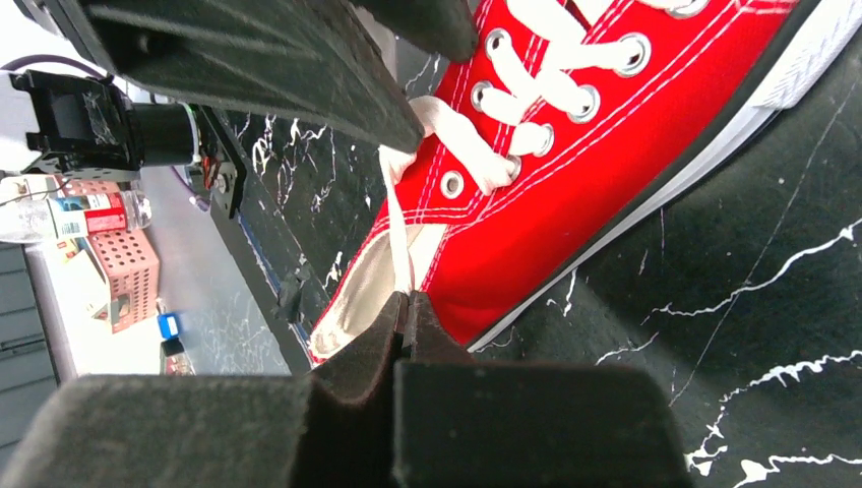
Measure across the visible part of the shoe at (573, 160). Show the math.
Physical size ≈ 7.6 cm
Opposite edges: (479, 39), (626, 229)
Size in the image = √((626 − 479)² + (229 − 39)²) = 240 px
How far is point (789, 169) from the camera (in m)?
0.124
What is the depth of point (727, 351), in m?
0.144
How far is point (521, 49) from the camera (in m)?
0.130
